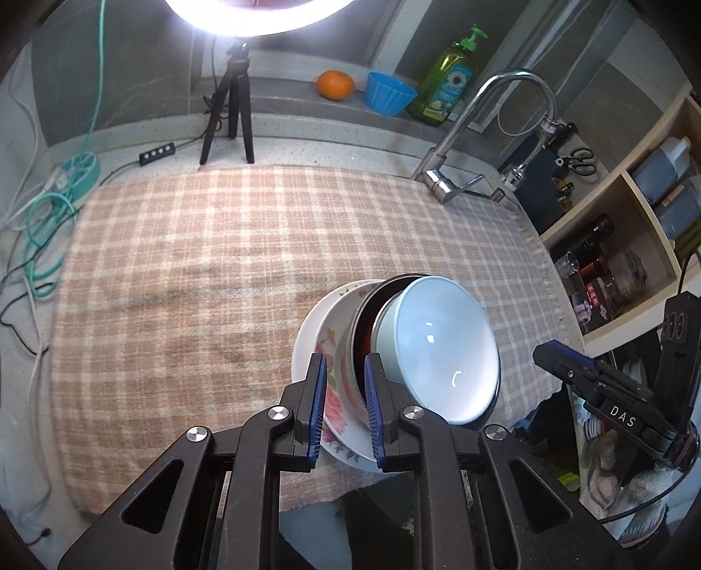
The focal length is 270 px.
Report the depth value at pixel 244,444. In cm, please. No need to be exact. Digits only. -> 6
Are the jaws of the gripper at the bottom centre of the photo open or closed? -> The gripper's jaws are open, with a gap between them.
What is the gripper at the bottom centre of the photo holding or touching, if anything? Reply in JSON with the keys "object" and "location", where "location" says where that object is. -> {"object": "stack of bowls and plates", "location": "on the checked cloth"}
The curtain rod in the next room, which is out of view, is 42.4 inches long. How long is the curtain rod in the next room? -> The curtain rod in the next room is 42.4 inches long.
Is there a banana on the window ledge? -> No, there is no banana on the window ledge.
